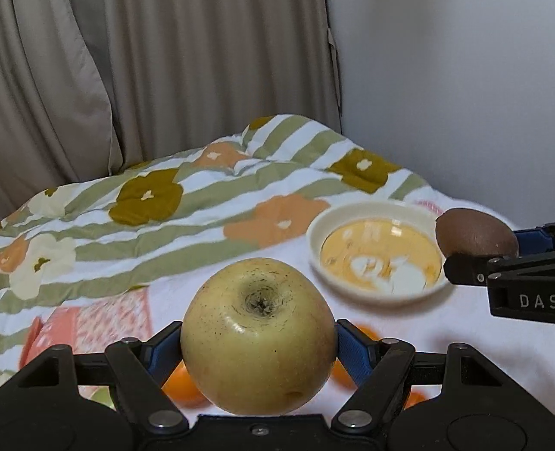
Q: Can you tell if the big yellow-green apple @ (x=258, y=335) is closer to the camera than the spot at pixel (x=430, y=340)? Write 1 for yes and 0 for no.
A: 1
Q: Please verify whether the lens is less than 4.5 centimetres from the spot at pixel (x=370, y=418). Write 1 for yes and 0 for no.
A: 0
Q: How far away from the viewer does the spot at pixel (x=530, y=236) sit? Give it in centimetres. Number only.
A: 16.9
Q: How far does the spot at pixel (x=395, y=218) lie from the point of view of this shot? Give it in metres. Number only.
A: 0.459
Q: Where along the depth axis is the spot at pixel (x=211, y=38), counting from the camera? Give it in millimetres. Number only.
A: 1176
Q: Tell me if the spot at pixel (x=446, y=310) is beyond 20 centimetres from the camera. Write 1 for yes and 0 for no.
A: 1
